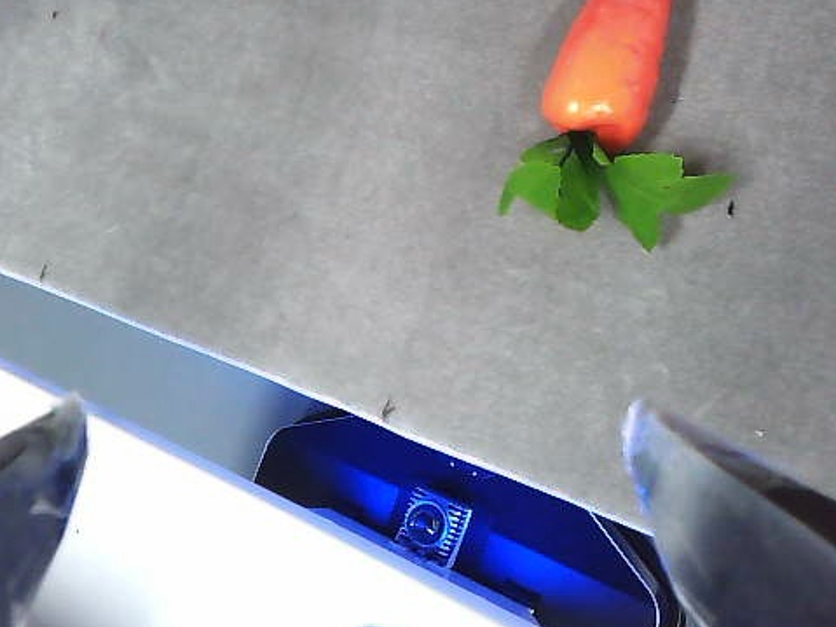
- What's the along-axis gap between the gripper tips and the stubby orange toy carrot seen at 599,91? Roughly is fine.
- It's 19 centimeters.
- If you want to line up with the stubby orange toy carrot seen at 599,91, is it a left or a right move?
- That's right.
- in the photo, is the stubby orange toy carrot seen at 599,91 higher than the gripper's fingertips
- Yes.
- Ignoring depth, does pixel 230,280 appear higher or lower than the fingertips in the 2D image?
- In the 2D image, pixel 230,280 appears higher than the fingertips.
